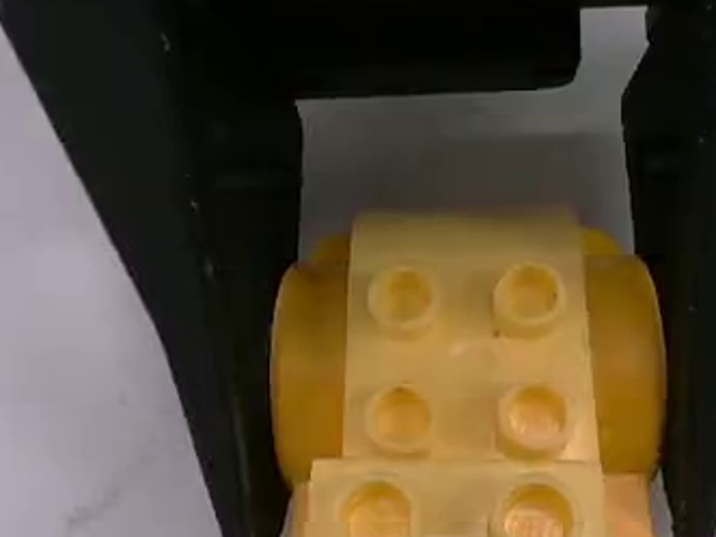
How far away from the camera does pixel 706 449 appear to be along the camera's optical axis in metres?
0.10

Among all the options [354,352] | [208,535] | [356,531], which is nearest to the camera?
[356,531]

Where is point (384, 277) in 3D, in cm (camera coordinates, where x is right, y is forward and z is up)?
(0.4, 11.1, -0.1)

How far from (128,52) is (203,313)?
0.103ft

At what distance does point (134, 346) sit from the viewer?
0.520ft

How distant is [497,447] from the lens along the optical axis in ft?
0.32

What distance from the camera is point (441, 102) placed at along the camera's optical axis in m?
0.18

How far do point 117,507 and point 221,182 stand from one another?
66mm

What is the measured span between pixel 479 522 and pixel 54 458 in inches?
3.61

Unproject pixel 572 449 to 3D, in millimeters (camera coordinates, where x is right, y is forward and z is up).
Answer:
(25, 97, -21)

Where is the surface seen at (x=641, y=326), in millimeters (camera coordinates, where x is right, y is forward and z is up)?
(37, 108, -8)

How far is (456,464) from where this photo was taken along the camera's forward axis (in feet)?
0.29

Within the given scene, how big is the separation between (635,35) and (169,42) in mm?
119

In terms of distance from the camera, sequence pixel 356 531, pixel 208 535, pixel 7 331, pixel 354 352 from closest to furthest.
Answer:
pixel 356 531, pixel 354 352, pixel 208 535, pixel 7 331

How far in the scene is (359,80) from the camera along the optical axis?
14.0 centimetres

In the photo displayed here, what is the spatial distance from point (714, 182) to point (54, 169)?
134mm

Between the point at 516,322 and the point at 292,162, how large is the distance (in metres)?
0.06

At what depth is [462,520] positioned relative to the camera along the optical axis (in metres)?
0.09

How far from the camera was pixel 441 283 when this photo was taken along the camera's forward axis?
11.0 centimetres

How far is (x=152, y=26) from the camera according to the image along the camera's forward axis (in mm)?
97

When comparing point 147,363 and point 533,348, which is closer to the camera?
point 533,348

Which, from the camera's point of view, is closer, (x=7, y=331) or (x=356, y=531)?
(x=356, y=531)

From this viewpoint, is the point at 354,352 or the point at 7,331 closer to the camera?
the point at 354,352
